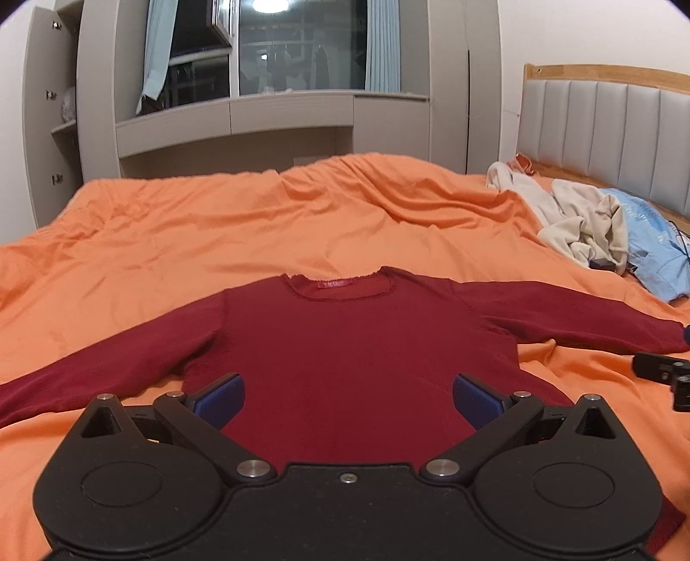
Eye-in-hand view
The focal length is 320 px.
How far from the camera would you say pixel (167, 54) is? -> 55.0 inches
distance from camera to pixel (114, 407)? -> 2.9 inches
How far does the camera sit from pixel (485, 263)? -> 21.9 inches
